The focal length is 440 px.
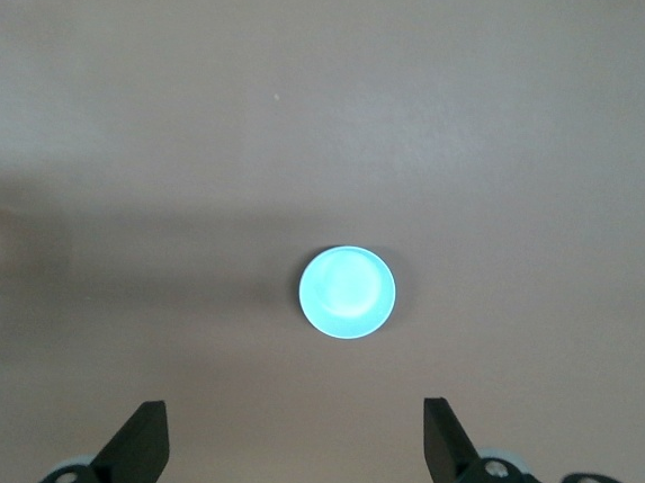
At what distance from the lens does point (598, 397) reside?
23.49 inches

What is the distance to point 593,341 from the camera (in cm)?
58.5

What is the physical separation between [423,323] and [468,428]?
17.0 centimetres

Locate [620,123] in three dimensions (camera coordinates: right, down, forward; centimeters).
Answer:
(37.3, -14.8, 53.9)

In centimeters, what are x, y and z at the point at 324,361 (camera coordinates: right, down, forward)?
(0.3, 16.7, 60.1)

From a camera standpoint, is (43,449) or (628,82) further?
(43,449)

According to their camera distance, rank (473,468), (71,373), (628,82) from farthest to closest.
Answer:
(71,373) → (628,82) → (473,468)

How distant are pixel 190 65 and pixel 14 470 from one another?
0.641 meters

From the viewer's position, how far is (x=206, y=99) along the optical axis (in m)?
0.551

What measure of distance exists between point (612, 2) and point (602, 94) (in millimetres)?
104

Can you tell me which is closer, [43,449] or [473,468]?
[473,468]

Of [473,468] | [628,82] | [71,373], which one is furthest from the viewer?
[71,373]

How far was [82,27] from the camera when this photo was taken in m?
0.542

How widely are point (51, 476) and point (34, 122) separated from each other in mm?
592

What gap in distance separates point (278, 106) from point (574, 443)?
620mm

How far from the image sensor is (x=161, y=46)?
1.781 feet

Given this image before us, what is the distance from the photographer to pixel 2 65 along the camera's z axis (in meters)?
0.553

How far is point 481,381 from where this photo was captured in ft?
1.962

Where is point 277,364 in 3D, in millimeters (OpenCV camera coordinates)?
(-63, 171, 604)

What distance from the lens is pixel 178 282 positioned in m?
0.590

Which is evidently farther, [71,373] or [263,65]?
[71,373]

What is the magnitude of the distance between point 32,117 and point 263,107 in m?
0.302

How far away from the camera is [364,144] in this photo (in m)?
0.554
